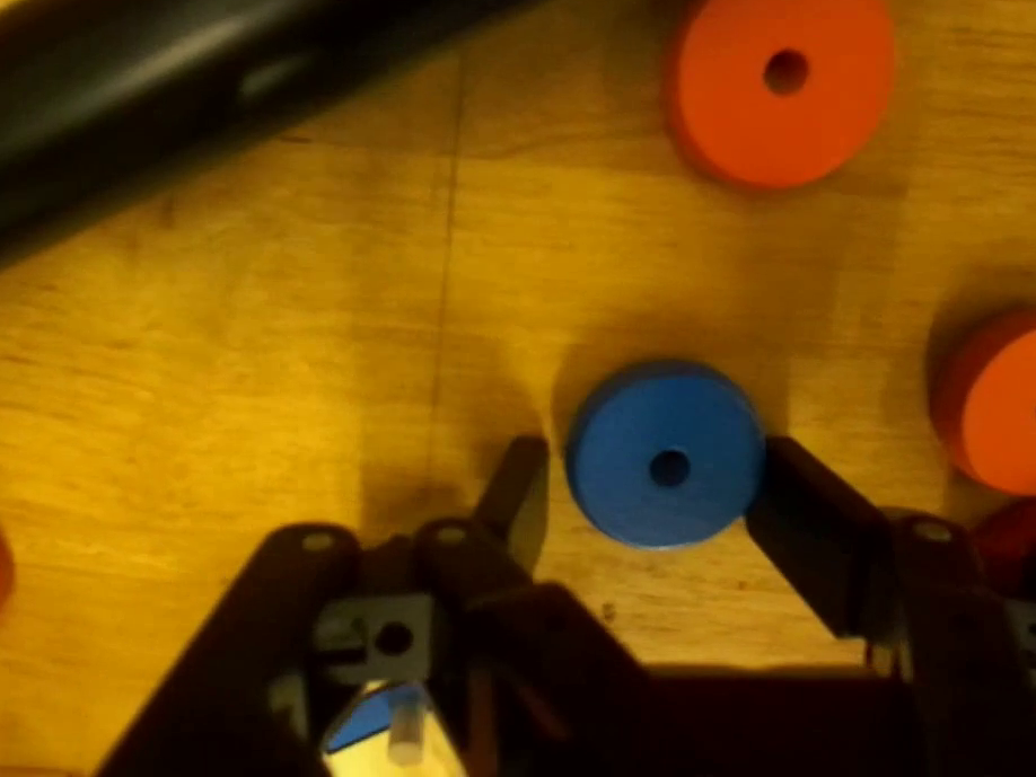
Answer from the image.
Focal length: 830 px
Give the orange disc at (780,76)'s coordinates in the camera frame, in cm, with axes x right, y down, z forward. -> (4.6, -4.9, 13.5)
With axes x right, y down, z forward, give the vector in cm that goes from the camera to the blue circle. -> (3.0, 1.3, 15.2)
